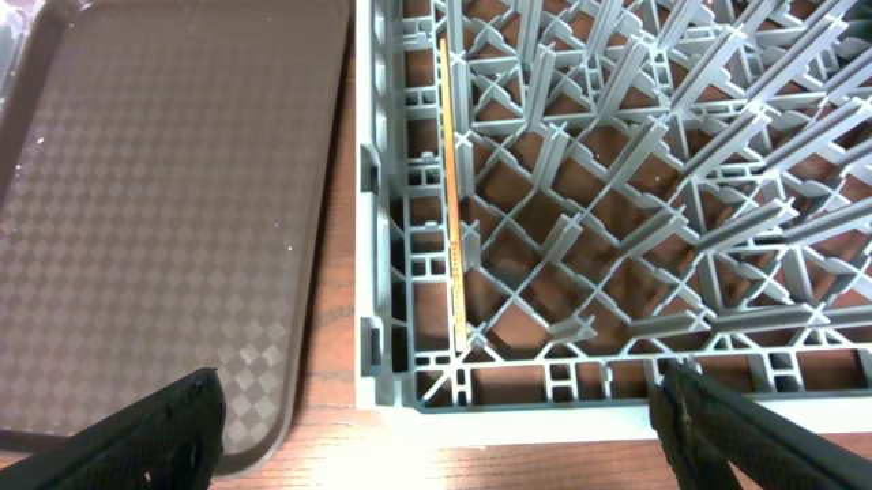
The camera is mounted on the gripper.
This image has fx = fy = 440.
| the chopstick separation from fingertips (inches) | 8.8 |
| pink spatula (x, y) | can't see any pink spatula |
